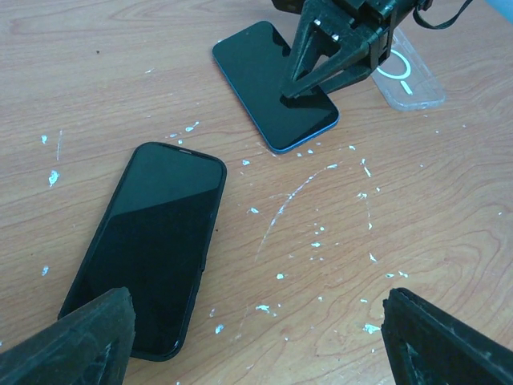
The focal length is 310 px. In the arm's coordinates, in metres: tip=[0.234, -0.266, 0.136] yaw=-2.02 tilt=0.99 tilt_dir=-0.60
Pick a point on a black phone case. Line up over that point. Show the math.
Black phone case: at (139, 354)
Going straight down, the gripper lands at: (214, 346)
Offset right in the image: about -0.045 m
Offset up in the image: about -0.006 m
Image right, in the arm's axes = (cos(yaw), sin(yaw)) = (cos(-2.02), sin(-2.02)) = (-0.434, -0.901)
Image up, in the arm's axes = (-sin(yaw), cos(yaw)) = (0.901, -0.434)
Move = offset right * image right + offset up * image up = -0.045 * (-0.434, -0.901) + (-0.006) * (0.901, -0.434) = (0.014, 0.043) m
New position = tip + move = (0.234, -0.266) + (0.014, 0.043) = (0.248, -0.223) m
Distance to move = sqrt(0.014^2 + 0.043^2) = 0.045 m
Lined up already (within 0.02 m)? 0.045 >= 0.02, so no
